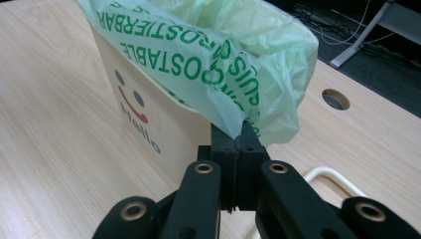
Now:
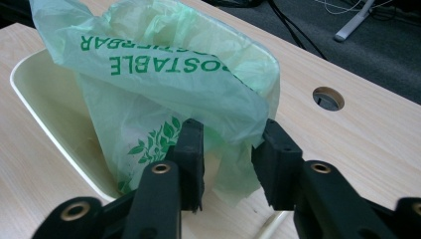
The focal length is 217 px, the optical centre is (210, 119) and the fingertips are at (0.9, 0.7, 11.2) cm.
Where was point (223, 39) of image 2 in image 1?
[266, 16]
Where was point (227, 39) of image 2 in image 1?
[270, 16]
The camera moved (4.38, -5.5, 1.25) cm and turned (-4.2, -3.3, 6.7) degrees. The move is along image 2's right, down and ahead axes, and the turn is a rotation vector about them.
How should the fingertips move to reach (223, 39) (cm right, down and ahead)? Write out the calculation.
In image 1: (266, 16)
Lens distortion: small
Corrected for the turn = (266, 16) rotated by (4.2, 3.3, -6.7) degrees = (268, -13)
Shift in y = -13 - 39 = -52 px
Pixels from centre = -13 - 119 = -132 px
Depth = (focal length · move down - pixels from centre · move ahead) / shift = (217 · (-5.5) - (-132) · 1.25) / (-52) = (-1193.5 - (-165)) / (-52) = -1028.5 / (-52) = 19.8 cm
Right of the camera = (x - centre x) · depth / focal length = (223 - 210) · 19.8 / 217 = 1.2 cm
Down from the camera = (y - centre y) · depth / focal length = (39 - 119) · 19.8 / 217 = -7.3 cm
Offset = (right, down, depth) - fingertips = (1.2, -7.3, 19.8) - (0.9, 0.7, 11.2) = (0.3, -8.0, 8.6) cm
If I closed now, would that point be between the fingertips? no
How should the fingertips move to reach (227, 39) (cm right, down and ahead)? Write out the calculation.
In image 1: (270, 16)
Lens distortion: small
Corrected for the turn = (270, 16) rotated by (4.2, 3.3, -6.7) degrees = (272, -14)
Shift in y = -14 - 39 = -53 px
Pixels from centre = -14 - 119 = -133 px
Depth = (focal length · move down - pixels from centre · move ahead) / shift = (217 · (-5.5) - (-133) · 1.25) / (-53) = (-1193.5 - (-166.25)) / (-53) = -1027.25 / (-53) = 19.4 cm
Right of the camera = (x - centre x) · depth / focal length = (227 - 210) · 19.4 / 217 = 1.5 cm
Down from the camera = (y - centre y) · depth / focal length = (39 - 119) · 19.4 / 217 = -7.2 cm
Offset = (right, down, depth) - fingertips = (1.5, -7.2, 19.4) - (0.9, 0.7, 11.2) = (0.6, -7.9, 8.2) cm
If I closed now, would that point be between the fingertips? no
